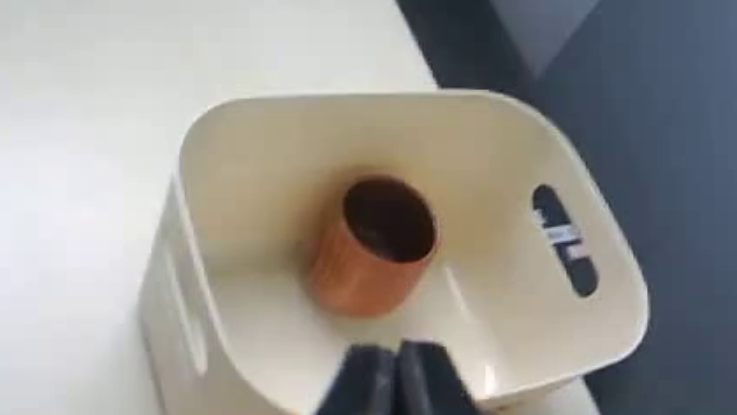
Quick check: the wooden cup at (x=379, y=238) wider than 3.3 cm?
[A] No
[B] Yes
B
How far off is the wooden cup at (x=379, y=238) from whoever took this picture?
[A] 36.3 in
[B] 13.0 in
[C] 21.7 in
C
